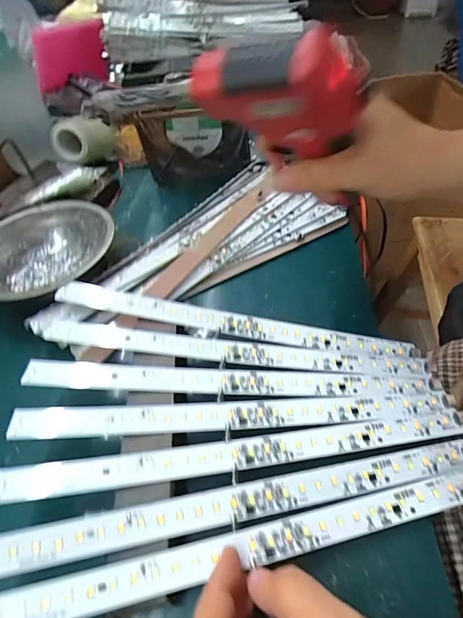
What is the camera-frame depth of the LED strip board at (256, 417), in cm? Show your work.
Opposite edges: (7, 426), (444, 409)
Real size parallel to the image plane ≈ 28.8 cm
Apparent size = sqrt((444 - 7)^2 + (426 - 409)^2) = 437 px
Focal length ≈ 380 px
Distance from the camera = focal length * real size / apparent size = 380 * 28.8 / 437 = 25.0 cm
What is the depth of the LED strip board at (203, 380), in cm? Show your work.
Opposite edges: (23, 372), (432, 391)
Real size parallel to the image plane ≈ 28.8 cm
Apparent size = sqrt((432 - 23)^2 + (391 - 372)^2) = 409 px
Distance from the camera = focal length * real size / apparent size = 380 * 28.8 / 409 = 26.8 cm
